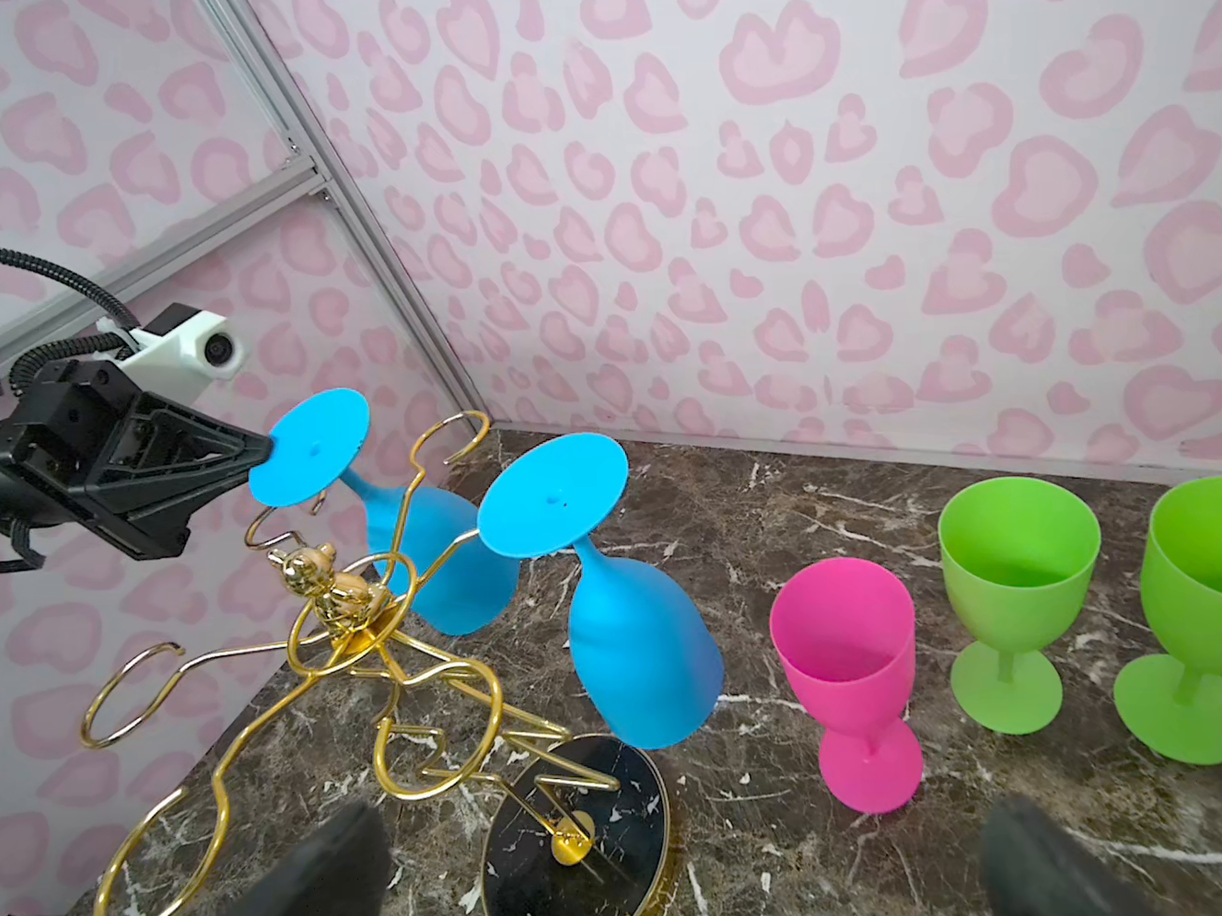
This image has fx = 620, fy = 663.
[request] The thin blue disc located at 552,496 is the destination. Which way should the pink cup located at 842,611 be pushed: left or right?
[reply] Left.
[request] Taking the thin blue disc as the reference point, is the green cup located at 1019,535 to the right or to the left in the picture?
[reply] Right.
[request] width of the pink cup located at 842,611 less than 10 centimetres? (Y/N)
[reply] Y.
